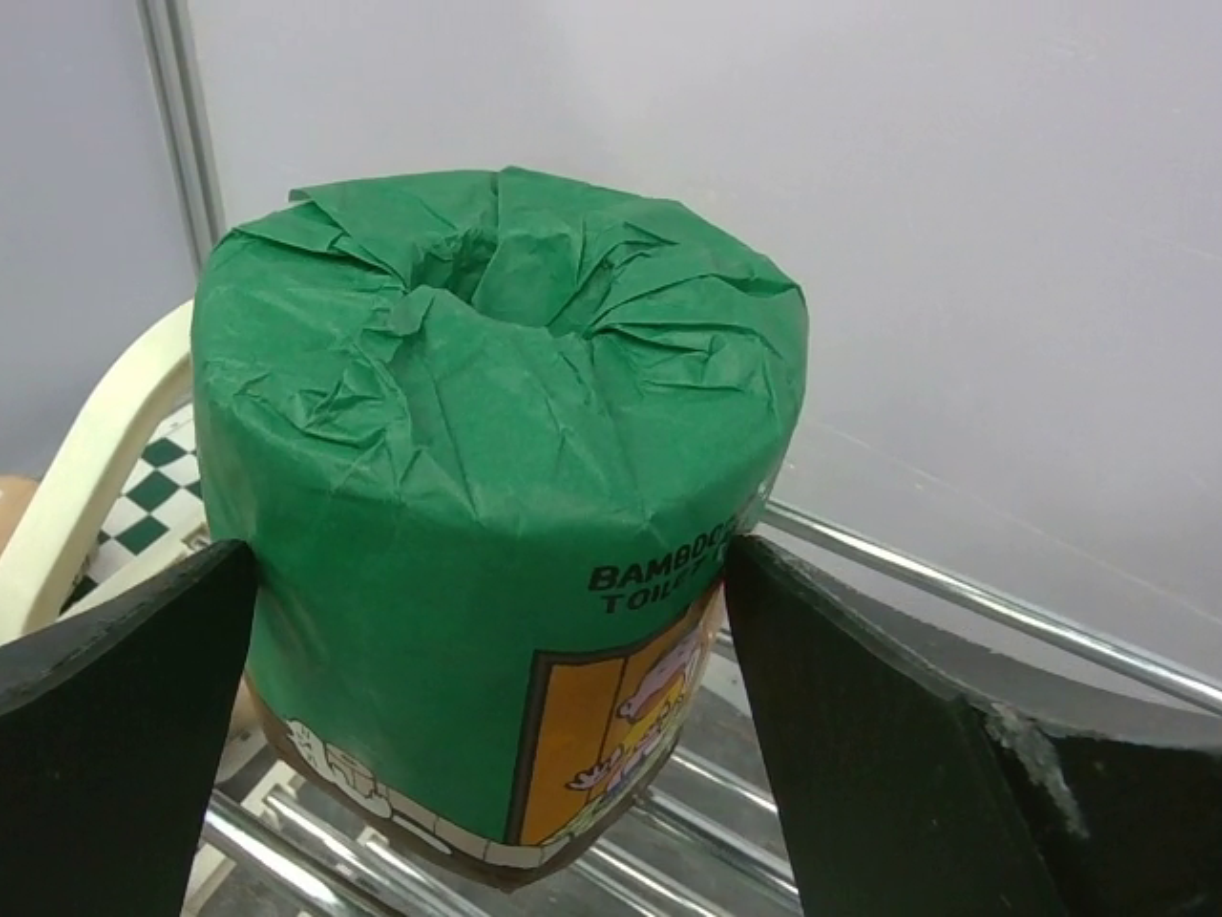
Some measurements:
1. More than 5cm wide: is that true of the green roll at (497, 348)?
yes
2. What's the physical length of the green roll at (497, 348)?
12.9cm
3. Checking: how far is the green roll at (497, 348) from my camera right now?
12.6cm
